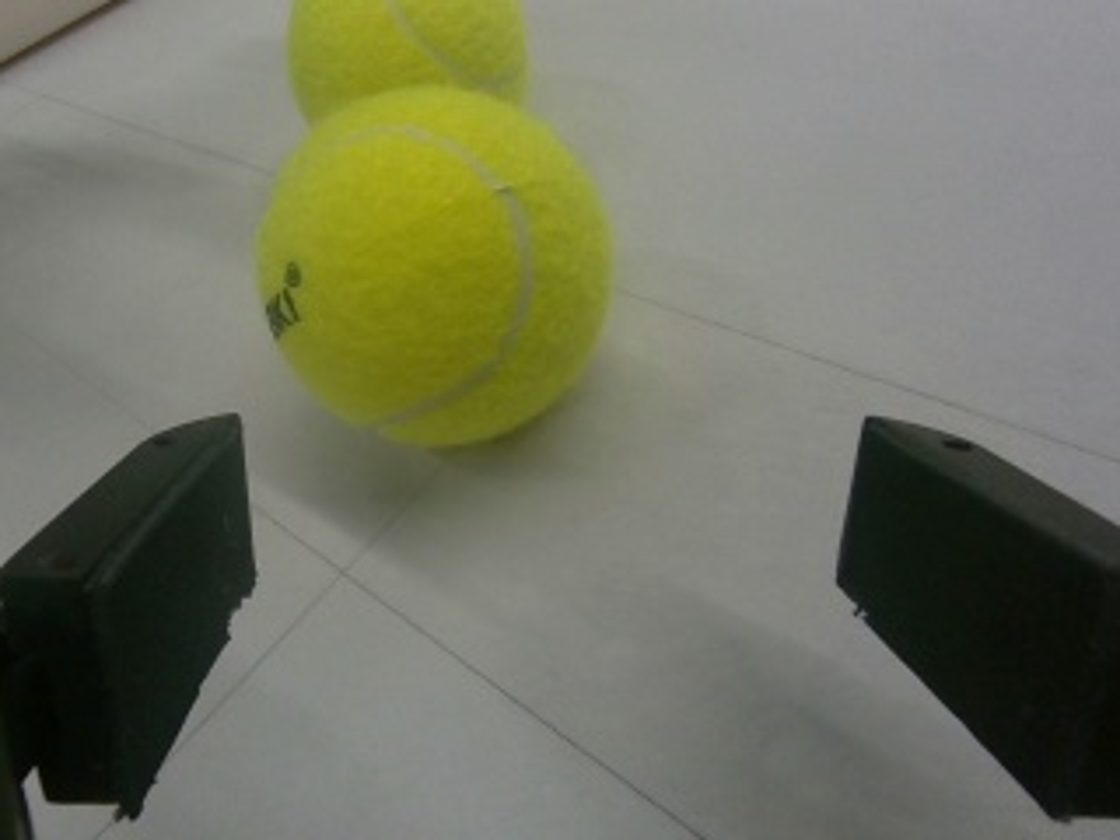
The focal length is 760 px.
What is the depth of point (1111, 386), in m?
0.140
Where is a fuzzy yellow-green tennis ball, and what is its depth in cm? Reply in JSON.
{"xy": [432, 232], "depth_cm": 11.6}
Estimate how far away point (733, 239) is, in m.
0.188
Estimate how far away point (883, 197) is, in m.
0.186
